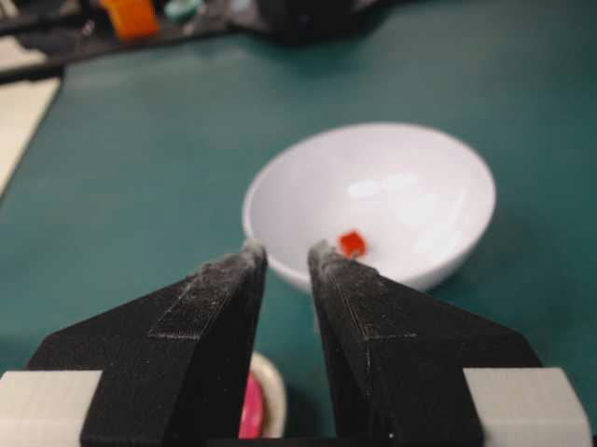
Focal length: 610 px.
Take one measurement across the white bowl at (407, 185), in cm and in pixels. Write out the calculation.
True size ≈ 15.6 cm
Edge pixels: (243, 208), (494, 204)
Size in pixels = √((494 - 243)² + (208 - 204)²) = 251 px
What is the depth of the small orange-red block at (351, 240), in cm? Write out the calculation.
True size ≈ 1.7 cm
Edge pixels: (348, 232), (357, 256)
Size in pixels = √((357 - 348)² + (256 - 232)²) = 26 px
Distance from the camera = focal length × true size / size in pixels = 610 × 1.7 / 26 = 39.9 cm
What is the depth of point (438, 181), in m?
0.43
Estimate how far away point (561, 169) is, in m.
0.47
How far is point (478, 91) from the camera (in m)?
0.58
